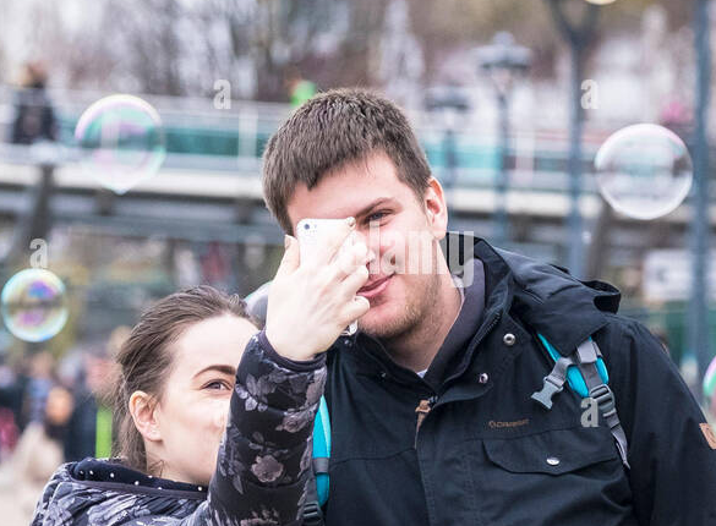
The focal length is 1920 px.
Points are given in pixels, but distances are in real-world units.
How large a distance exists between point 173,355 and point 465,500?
476 mm

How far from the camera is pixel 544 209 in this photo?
2494 cm

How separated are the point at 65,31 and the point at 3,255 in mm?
5436

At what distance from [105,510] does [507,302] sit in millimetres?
703

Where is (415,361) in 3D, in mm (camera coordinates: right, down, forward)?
(88, 150, 2924)

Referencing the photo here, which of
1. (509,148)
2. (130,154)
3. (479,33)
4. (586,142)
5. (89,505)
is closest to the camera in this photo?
(89,505)

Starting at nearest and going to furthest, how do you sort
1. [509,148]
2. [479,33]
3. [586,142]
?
[509,148]
[586,142]
[479,33]

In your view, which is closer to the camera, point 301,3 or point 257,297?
point 257,297

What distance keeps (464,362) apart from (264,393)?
57cm

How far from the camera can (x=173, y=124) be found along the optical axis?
2544 cm

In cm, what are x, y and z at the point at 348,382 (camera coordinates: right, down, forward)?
(-1, 18, 295)

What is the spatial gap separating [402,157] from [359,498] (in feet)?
1.66

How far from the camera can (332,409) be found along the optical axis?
2929 mm

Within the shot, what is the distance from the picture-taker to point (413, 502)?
2.84m

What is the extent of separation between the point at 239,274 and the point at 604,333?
26.6 m

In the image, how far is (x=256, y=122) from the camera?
2561 cm

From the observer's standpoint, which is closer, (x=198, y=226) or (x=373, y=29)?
(x=198, y=226)

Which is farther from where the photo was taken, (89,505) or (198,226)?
(198,226)

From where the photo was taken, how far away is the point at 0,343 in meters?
45.4

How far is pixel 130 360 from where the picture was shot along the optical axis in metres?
2.83

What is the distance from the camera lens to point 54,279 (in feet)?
24.2

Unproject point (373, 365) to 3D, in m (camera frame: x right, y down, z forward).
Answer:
(0.02, 0.16, 2.92)

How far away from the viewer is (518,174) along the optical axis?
25632 mm
